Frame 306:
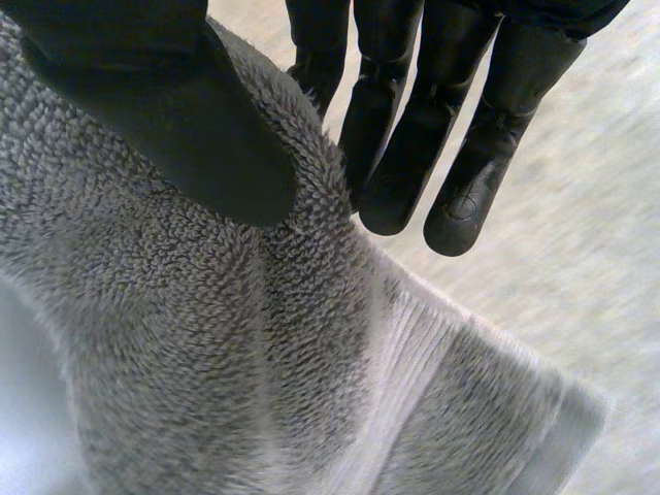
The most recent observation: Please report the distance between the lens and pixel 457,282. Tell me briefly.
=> It's roughly 61.1 cm from the lens.
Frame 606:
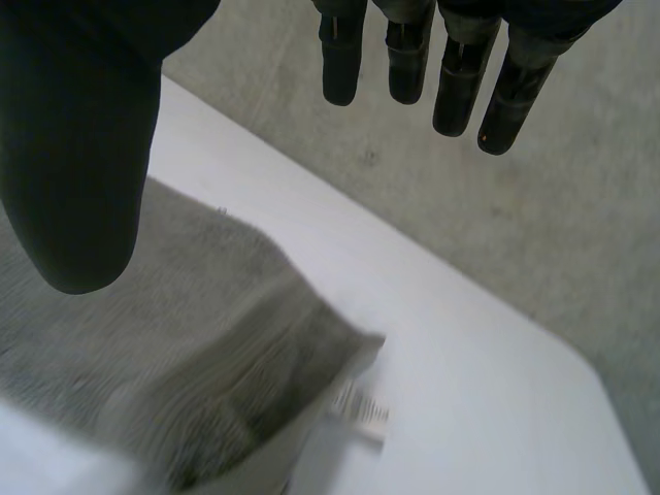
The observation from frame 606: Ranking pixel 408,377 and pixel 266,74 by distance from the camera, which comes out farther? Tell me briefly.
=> The farther one is pixel 266,74.
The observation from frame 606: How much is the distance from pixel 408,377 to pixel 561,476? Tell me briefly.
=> 14.9 cm
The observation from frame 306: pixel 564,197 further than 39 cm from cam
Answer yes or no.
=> yes
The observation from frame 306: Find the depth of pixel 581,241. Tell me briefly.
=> Depth: 55.6 cm.
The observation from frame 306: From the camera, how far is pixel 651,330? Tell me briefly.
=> It's 52.7 cm away.
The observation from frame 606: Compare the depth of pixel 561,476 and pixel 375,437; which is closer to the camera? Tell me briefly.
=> That would be pixel 375,437.
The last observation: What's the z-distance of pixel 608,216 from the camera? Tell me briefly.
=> Around 53.8 cm.
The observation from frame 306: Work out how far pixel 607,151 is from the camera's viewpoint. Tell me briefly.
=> Depth: 54.8 cm.
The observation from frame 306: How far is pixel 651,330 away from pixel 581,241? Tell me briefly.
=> It's about 14.1 cm.
